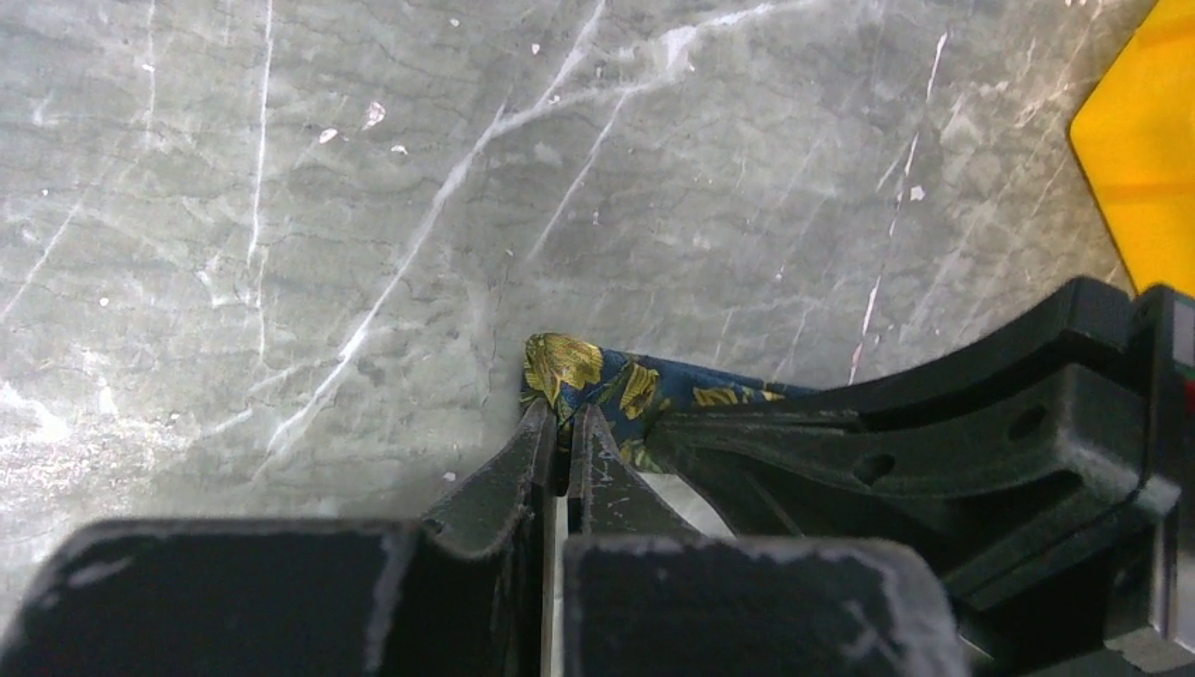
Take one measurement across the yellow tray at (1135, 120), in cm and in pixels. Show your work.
True size ≈ 11.9 cm
Edge pixels: (1132, 37), (1132, 282)
Size in pixels = 282 − 37 = 245 px
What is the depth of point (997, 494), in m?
0.110
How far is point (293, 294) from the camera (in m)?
0.155
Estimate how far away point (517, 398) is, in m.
0.185
